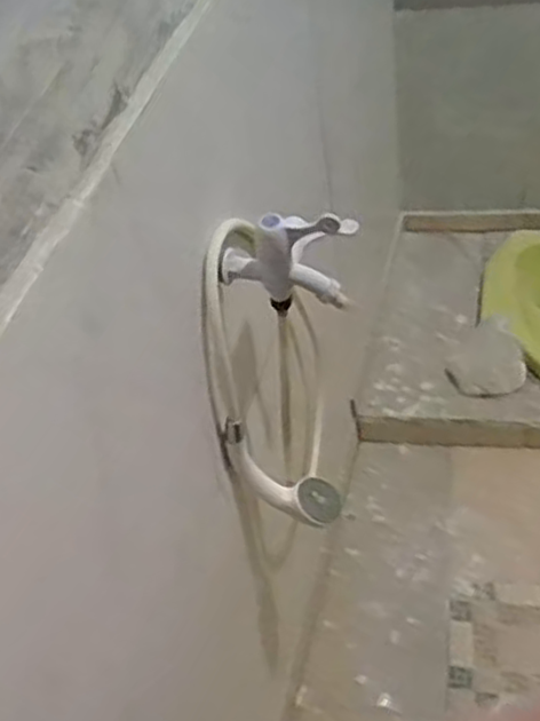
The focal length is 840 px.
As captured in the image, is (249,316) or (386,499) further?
(386,499)

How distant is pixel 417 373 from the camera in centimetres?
180.6

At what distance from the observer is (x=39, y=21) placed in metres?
0.593

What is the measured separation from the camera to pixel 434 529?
1624 millimetres

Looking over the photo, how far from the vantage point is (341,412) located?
68.19 inches

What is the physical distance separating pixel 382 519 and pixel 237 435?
75.1 cm

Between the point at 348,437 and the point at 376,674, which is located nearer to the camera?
the point at 376,674

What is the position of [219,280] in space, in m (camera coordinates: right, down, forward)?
(-0.054, -0.084, 0.900)

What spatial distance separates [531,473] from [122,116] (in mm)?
1254

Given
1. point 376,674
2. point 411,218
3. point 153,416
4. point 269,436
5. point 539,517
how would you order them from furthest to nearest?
point 411,218, point 539,517, point 376,674, point 269,436, point 153,416

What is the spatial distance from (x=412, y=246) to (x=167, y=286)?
135.9 centimetres

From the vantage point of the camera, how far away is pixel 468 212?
2087 mm

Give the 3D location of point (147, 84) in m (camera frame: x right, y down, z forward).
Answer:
(-0.107, -0.239, 0.736)

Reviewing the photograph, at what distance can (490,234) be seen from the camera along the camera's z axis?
83.74 inches

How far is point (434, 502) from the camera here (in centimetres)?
166.5

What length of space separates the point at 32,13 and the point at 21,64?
4.0cm

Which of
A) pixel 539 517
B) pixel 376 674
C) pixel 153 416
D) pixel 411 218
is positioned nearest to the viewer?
pixel 153 416

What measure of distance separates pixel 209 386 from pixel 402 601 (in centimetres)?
79.3

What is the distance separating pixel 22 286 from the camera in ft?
1.891

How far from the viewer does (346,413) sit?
1.729 m

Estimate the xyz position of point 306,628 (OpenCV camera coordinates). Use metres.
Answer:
(0.065, 0.482, 1.499)

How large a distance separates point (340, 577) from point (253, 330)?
69.8 cm
